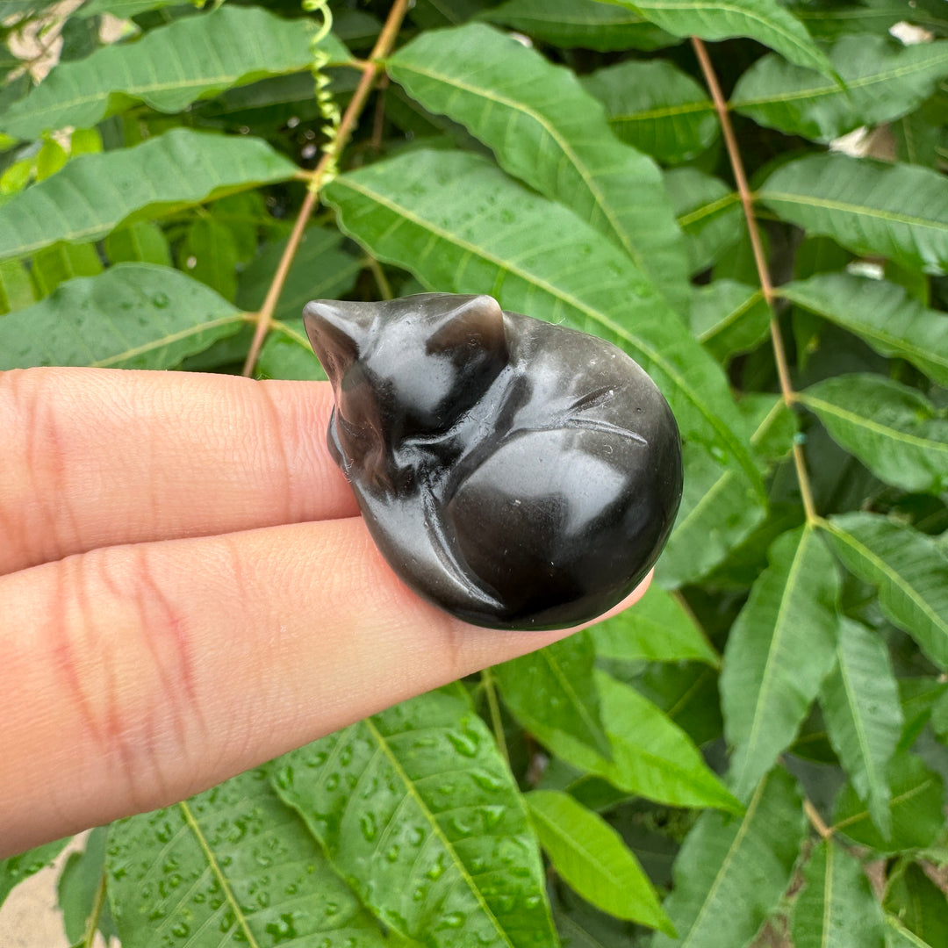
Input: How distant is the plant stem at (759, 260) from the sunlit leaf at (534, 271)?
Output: 7.0 cm
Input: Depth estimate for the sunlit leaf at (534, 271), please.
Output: 20.0 cm
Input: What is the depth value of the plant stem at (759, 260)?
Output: 24.9 cm
